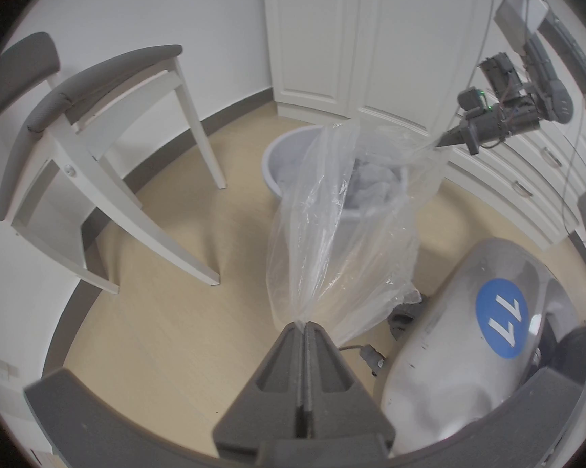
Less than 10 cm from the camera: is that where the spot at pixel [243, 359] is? Nope
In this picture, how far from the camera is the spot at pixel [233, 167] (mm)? 635 mm
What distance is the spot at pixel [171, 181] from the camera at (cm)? 62.9 cm
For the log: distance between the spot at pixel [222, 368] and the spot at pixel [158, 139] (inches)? 34.4 in
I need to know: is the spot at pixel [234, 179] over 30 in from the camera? Nope
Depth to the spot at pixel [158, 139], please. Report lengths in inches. 23.4 in
